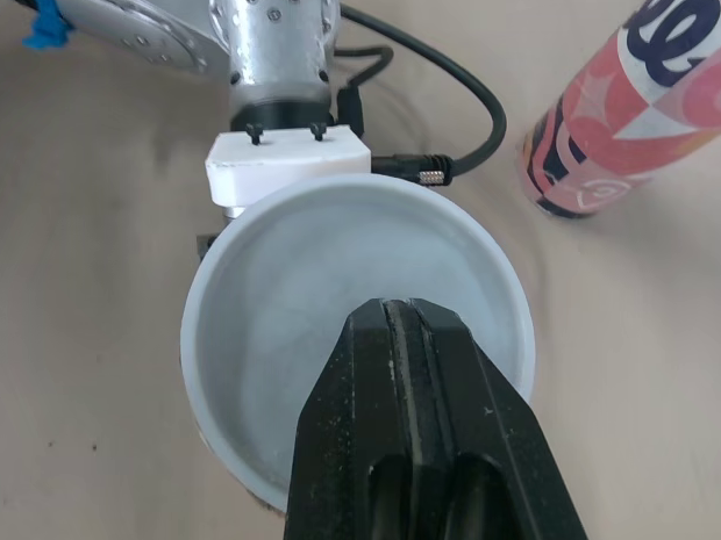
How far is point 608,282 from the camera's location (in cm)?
26.2

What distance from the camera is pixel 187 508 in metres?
0.19

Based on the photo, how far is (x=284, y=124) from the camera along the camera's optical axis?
18.5 centimetres

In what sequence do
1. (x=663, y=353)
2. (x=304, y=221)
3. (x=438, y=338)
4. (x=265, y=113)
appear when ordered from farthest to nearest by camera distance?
(x=663, y=353), (x=265, y=113), (x=304, y=221), (x=438, y=338)

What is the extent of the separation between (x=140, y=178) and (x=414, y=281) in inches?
7.34

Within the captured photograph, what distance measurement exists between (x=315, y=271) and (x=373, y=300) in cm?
2.5

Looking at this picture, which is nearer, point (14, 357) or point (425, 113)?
point (14, 357)

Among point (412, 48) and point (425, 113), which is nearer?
point (412, 48)

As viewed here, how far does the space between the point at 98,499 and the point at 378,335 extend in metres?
0.18

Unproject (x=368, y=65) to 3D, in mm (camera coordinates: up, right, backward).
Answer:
(125, 4, -277)

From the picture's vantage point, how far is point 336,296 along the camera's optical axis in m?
0.10

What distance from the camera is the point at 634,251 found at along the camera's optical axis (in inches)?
10.67

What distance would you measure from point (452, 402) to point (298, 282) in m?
0.05

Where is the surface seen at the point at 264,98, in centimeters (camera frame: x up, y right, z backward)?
(7.0, -3.9, -18.4)

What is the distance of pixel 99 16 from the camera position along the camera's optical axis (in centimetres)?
18.7

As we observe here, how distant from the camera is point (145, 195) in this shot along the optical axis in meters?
0.23

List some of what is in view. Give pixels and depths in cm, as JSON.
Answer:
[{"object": "white lid", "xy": [333, 306], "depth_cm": 10.4}]

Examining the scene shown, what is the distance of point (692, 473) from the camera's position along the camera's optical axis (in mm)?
236
